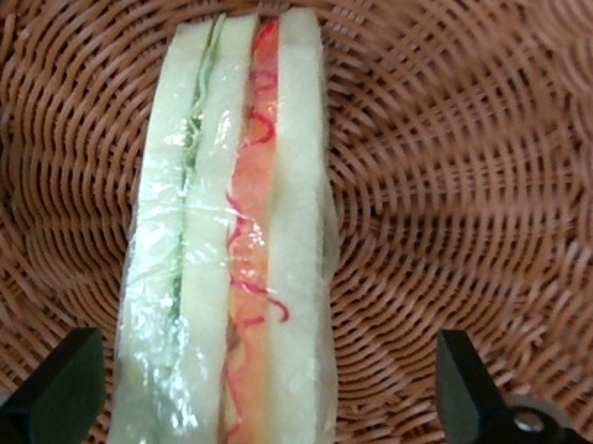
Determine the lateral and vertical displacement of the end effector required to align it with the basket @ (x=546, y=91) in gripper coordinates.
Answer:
0.090 meters to the right, 0.069 meters up.
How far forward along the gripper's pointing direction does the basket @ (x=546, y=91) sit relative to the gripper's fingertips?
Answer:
0.037 meters.
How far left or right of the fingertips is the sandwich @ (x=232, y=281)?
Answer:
0.009 meters to the left.
